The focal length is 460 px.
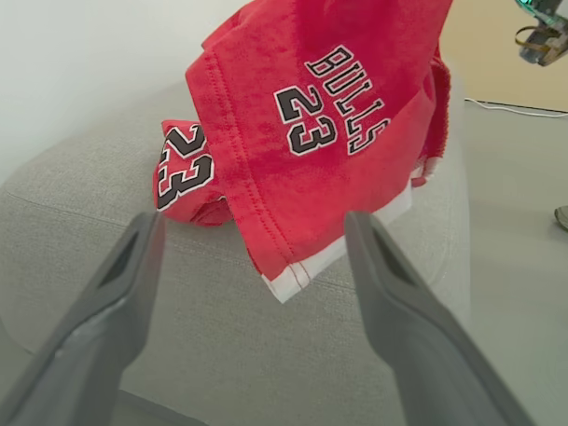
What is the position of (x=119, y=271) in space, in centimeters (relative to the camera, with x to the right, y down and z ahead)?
(-3.2, 1.1, 8.9)

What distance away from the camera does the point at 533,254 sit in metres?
1.01

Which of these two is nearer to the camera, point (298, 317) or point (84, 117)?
point (298, 317)

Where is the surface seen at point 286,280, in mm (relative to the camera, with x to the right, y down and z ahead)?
(2, 32, 226)

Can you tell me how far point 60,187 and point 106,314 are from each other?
0.47 meters

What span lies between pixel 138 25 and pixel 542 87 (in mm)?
1518

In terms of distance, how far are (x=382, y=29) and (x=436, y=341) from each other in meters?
0.19

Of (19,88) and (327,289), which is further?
(19,88)

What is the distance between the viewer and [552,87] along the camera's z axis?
67.55 inches

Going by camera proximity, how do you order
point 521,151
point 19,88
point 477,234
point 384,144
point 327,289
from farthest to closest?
1. point 521,151
2. point 477,234
3. point 19,88
4. point 327,289
5. point 384,144

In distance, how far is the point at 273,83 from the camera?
0.23 meters

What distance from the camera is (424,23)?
0.21m

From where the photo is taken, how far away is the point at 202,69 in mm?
223

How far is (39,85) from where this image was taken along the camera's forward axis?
2.474 ft

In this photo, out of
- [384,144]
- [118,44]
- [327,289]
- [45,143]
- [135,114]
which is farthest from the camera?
[118,44]

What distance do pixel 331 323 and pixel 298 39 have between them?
25.9cm

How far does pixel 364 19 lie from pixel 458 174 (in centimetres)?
43.9

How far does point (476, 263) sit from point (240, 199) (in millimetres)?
864

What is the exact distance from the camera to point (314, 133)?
230 mm

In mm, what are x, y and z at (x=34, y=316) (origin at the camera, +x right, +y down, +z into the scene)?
(-289, 121, 530)

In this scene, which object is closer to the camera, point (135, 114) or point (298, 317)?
point (298, 317)

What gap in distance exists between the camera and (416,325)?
0.242 ft

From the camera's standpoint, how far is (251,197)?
0.748 feet
